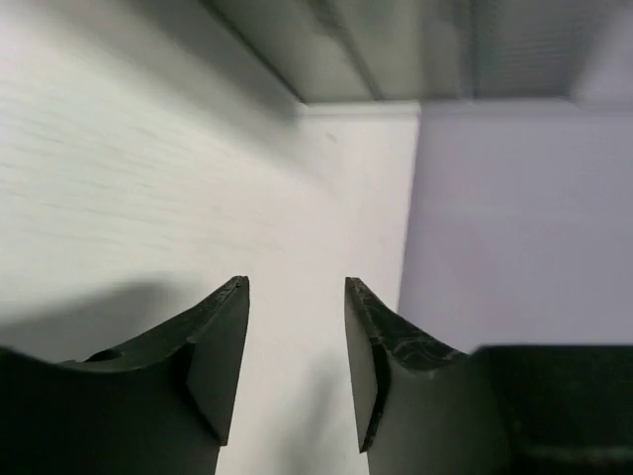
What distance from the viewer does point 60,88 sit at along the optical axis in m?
0.12

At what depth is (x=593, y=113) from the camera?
0.62 meters

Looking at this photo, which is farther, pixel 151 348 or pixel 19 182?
pixel 19 182

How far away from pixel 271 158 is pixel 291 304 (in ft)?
0.35

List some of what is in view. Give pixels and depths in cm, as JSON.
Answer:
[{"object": "back wall", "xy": [514, 228], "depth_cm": 65.6}]

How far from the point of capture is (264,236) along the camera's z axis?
241 mm

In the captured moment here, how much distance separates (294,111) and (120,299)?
0.17 metres

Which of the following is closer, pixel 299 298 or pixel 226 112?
pixel 226 112

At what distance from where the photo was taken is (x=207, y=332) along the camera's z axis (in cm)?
9.6

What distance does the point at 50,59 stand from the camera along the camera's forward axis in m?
0.12

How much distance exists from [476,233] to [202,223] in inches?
23.72

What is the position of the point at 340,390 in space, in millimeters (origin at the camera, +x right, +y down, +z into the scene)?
(34, 162, 421)

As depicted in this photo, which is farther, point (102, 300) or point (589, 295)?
point (589, 295)

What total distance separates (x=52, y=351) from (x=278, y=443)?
0.21 meters

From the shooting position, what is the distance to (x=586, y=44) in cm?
14.7

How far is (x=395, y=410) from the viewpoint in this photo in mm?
66

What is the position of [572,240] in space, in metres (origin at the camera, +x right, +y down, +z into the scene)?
(0.425, 0.000, 0.621)

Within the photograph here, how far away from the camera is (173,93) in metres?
0.16
